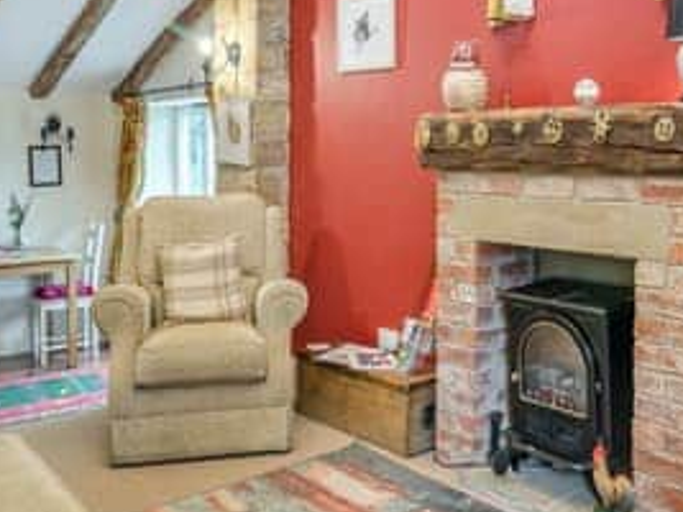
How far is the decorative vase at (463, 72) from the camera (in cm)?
311.5
